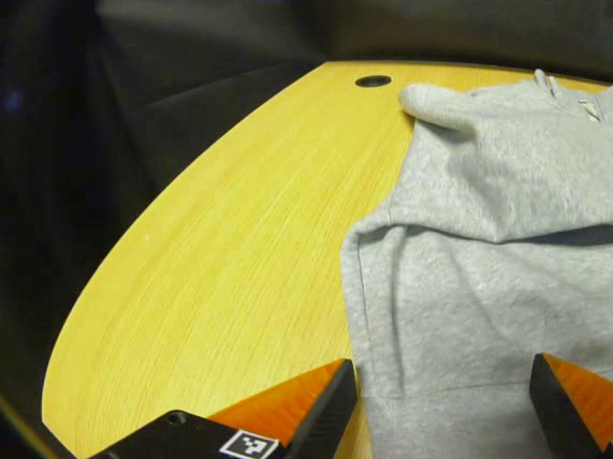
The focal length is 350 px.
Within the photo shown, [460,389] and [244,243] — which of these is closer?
[460,389]

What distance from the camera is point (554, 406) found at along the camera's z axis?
3.25 inches

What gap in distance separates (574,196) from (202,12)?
0.634 metres

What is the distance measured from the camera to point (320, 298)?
0.200 metres

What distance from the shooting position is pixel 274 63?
0.554 m

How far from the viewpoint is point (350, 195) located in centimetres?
26.2

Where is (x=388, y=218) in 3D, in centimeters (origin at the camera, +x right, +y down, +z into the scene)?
(5.0, -0.8, 20.6)

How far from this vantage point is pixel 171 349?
0.658 feet

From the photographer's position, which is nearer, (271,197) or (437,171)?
(437,171)

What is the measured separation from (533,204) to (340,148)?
197 millimetres

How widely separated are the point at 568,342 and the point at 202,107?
67.1cm

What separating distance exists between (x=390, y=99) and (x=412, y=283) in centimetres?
30.6

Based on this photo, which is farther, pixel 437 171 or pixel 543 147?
pixel 437 171

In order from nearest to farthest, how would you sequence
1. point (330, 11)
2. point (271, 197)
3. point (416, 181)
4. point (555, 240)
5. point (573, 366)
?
point (573, 366)
point (555, 240)
point (416, 181)
point (271, 197)
point (330, 11)

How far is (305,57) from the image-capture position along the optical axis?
554mm

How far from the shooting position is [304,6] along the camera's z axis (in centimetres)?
48.0

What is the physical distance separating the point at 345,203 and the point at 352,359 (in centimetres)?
13.4

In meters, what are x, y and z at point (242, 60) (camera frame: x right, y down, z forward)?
(-0.144, -0.327, 0.546)

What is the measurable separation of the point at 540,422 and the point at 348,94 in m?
0.443

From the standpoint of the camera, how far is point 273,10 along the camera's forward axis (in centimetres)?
48.2

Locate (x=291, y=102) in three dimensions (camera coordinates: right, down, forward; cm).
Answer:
(-3.2, -19.2, 44.4)

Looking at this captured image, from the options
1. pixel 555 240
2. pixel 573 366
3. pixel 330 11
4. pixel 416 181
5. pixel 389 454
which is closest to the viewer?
pixel 573 366

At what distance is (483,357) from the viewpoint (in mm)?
135
